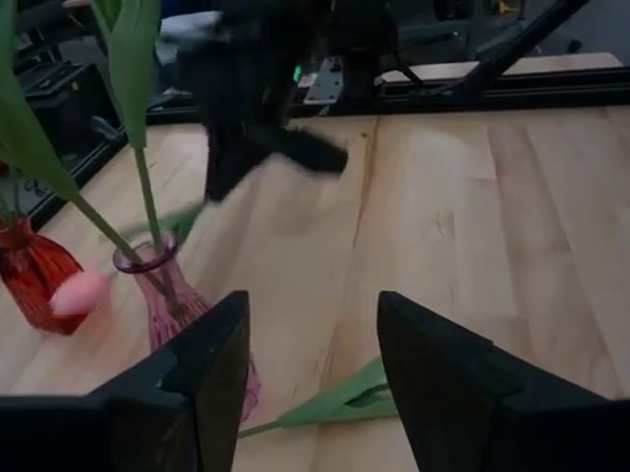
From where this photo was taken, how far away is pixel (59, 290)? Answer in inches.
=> 13.6
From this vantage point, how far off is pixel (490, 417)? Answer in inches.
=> 2.4
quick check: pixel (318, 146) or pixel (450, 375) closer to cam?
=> pixel (450, 375)
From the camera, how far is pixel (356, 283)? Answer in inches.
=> 14.8
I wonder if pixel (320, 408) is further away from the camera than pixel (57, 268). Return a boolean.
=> False
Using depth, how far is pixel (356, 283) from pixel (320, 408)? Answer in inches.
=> 4.7
